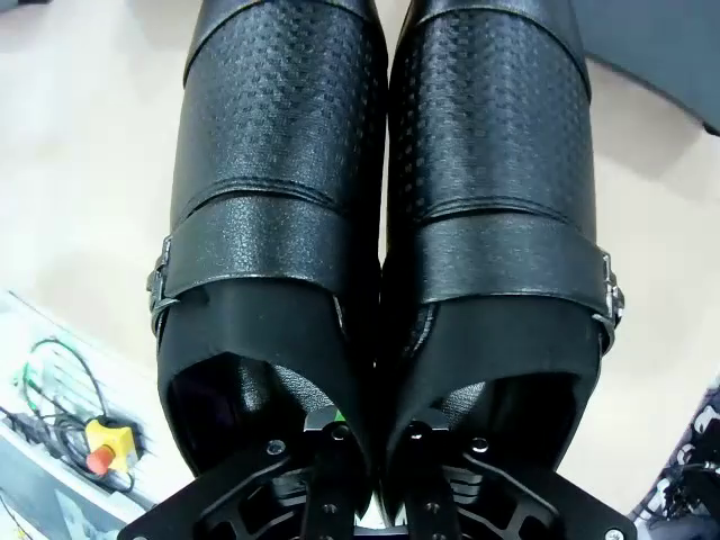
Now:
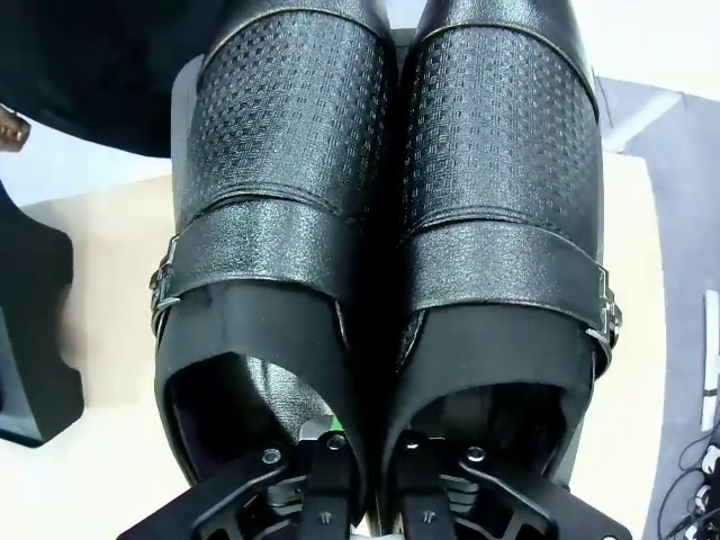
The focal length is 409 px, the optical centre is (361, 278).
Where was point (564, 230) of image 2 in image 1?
moved
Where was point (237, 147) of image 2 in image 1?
moved
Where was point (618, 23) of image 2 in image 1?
out of view
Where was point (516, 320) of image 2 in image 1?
moved
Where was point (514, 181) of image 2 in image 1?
moved
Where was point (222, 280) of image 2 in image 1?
moved
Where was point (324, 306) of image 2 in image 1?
moved
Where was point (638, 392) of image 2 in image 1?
out of view
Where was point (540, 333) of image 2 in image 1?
moved
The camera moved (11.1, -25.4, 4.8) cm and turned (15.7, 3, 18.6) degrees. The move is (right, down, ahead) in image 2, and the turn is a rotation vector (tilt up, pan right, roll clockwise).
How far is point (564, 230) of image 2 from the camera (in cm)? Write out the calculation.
Same point in image 1: it moved, so can't triangulate
Depth ≈ 9.7 cm
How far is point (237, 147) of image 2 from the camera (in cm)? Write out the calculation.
Same point in image 1: it moved, so can't triangulate
Depth ≈ 10.6 cm
